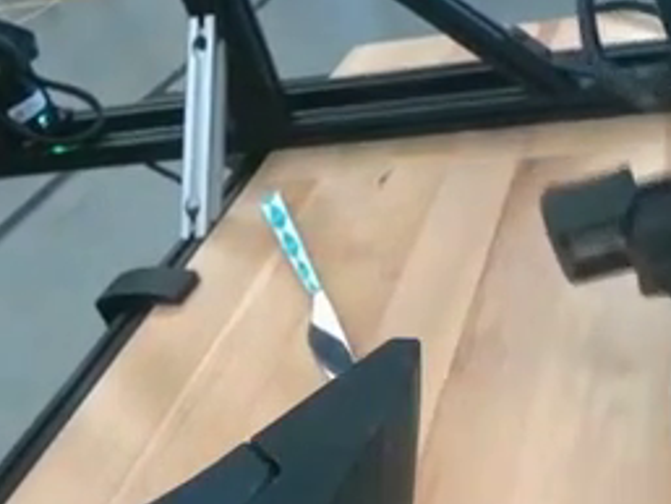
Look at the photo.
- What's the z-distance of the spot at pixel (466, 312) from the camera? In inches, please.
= 16.5
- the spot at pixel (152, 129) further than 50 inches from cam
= Nope.
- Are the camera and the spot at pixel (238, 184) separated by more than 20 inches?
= Yep.
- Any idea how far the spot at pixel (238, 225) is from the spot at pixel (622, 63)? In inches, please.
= 11.1
